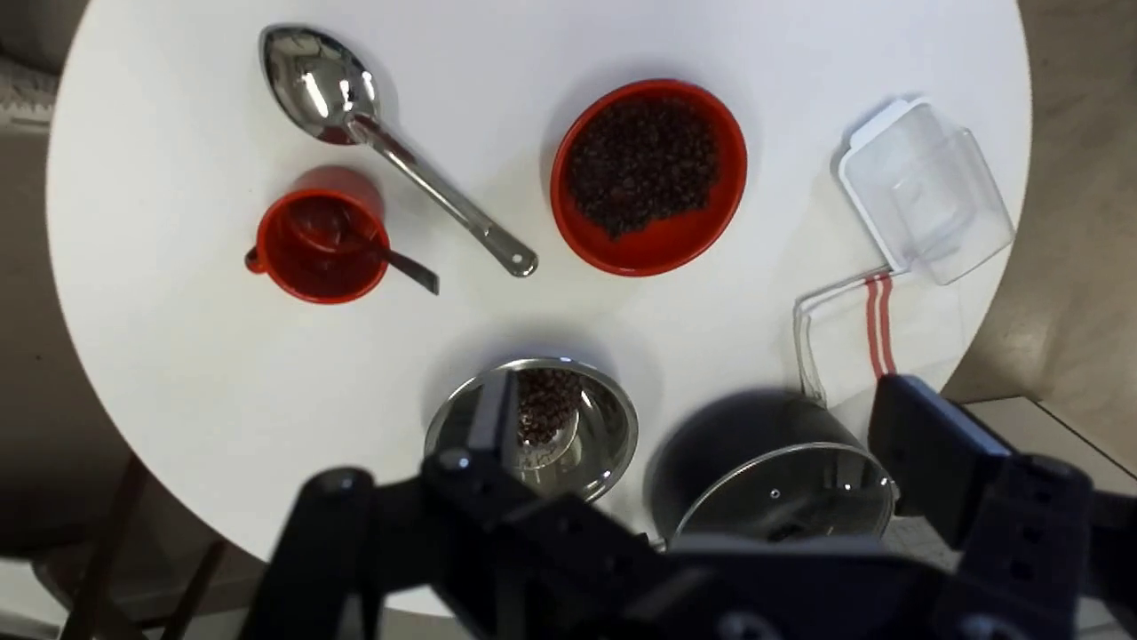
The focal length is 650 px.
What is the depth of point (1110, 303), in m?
1.749
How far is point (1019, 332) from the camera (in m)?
1.746
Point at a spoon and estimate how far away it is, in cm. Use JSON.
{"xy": [322, 83], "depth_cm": 48.0}
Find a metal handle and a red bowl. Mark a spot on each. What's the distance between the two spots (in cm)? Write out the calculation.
Metal handle: at (507, 247), depth ≈ 57.0 cm
Red bowl: at (649, 252), depth ≈ 57.2 cm
Difference across the image ≈ 12.5 cm
Depth difference = 57.2 − 57.0 = 0.2 cm
Distance = √(difference across the image² + depth difference²) = √(12.5² + 0.2²) = 12.5 cm
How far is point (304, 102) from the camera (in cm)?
48.3
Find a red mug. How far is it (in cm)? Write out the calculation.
Pixel: (322, 229)
Edge pixels: (294, 295), (363, 176)
Apparent size = √((363 − 294)² + (295 − 176)²) = 138 px
Physical size ≈ 10.8 cm
Depth = focal length × physical size / apparent size = 650 × 10.8 / 138 = 50.9 cm
